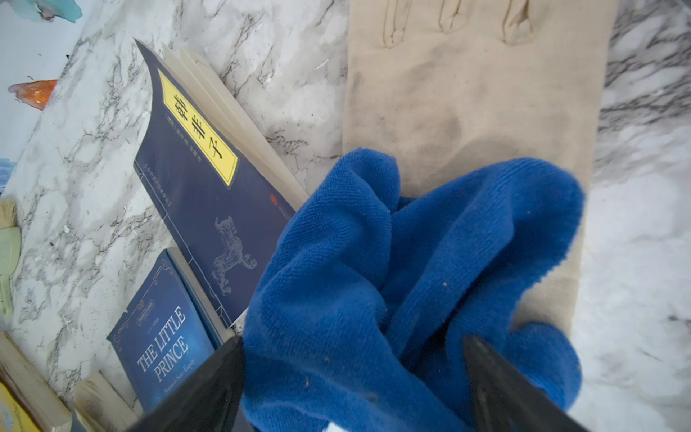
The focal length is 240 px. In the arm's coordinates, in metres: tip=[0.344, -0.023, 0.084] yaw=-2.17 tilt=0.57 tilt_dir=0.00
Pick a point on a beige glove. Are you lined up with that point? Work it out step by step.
Beige glove: at (467, 94)
Where the gripper would land: (386, 292)
Error right in the image ≈ 0.049 m
Error up in the image ≈ 0.113 m
Image right, in the arm's axes = (cos(yaw), sin(yaw)) = (cos(-2.17), sin(-2.17)) = (-0.564, -0.826)
Image up, in the arm's axes = (-sin(yaw), cos(yaw)) = (0.826, -0.564)
Move = error right × image right + error up × image up = 0.049 × (-0.564, -0.826) + 0.113 × (0.826, -0.564) = (0.066, -0.104) m
Target = tip + move = (0.344, -0.023) + (0.066, -0.104) = (0.410, -0.127) m
Distance to move = √(0.066² + (-0.104)²) = 0.123 m
Lined up (within 0.02 m)? 0.123 ≥ 0.02, so no
